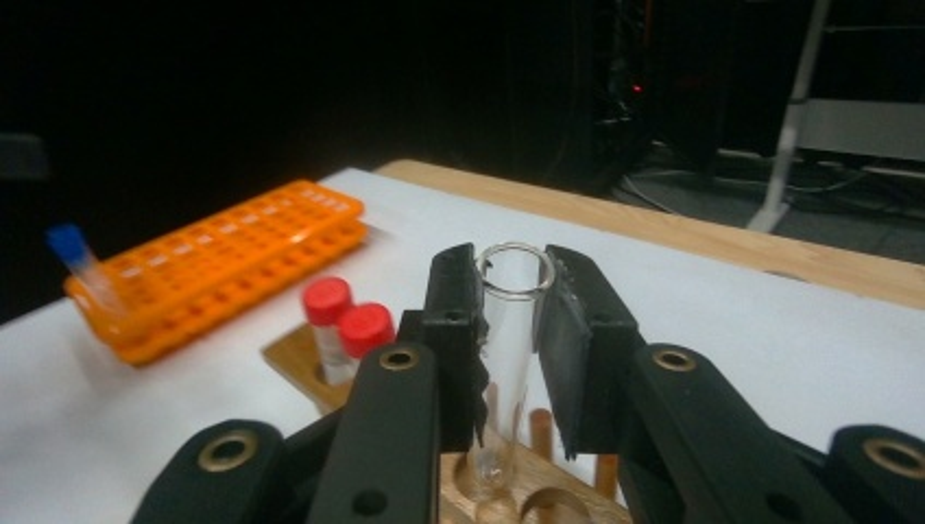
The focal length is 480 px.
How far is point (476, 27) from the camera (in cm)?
149.2
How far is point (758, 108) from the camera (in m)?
1.842
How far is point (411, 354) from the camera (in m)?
0.071
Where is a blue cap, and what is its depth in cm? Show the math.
Position in the image: (62, 234)
Opposite edges: (54, 228), (83, 257)
Size in pixels = √((83 - 54)² + (257 - 228)²) = 41 px
Real size ≈ 2.6 cm
Distance from the camera = focal length × real size / size in pixels = 480 × 2.6 / 41 = 30.4 cm
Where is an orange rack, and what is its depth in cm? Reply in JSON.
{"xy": [203, 271], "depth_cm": 39.8}
